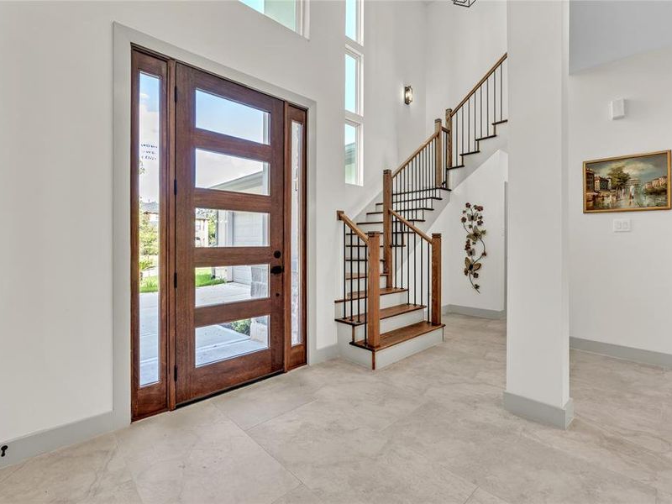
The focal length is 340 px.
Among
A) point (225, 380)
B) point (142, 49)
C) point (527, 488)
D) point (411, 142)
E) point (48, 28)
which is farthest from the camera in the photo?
point (411, 142)

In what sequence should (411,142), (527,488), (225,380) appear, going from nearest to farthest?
(527,488), (225,380), (411,142)

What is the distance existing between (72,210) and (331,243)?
215 cm

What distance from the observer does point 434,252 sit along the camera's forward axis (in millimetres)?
4135

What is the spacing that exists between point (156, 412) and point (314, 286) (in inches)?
64.6

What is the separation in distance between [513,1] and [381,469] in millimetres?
3126

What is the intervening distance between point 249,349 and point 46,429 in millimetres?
1374

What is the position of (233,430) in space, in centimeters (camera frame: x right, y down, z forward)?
(-66, 116, 219)

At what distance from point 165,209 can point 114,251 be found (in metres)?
0.44

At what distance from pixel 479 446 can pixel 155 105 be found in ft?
10.2

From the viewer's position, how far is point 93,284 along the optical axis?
7.01 ft

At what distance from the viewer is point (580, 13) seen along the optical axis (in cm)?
280

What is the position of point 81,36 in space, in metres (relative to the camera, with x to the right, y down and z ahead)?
(-1.56, -1.32, 2.08)

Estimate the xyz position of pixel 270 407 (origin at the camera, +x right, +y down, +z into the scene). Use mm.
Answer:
(-482, 1158, 2502)

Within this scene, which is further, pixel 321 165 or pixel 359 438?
pixel 321 165

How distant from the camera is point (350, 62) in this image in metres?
5.25

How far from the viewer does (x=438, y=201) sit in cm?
510

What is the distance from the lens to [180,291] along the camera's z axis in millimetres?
2525

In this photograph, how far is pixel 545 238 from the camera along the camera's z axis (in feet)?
7.21

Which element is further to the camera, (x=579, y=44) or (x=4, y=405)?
(x=579, y=44)

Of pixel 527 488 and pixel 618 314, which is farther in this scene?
pixel 618 314

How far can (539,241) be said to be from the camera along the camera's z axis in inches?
87.6

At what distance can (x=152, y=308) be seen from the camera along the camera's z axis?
2.42 metres
